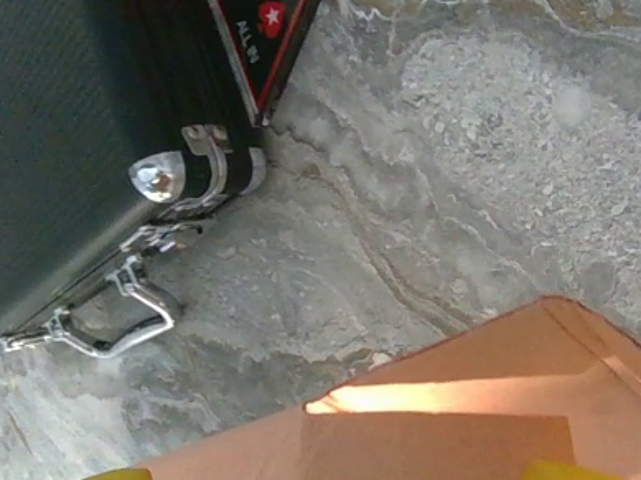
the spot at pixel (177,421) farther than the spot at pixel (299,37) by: 0.109 m.
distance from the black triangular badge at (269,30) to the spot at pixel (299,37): 0.014 m.
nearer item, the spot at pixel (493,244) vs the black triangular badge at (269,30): The spot at pixel (493,244).
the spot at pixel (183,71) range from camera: 0.267 m.
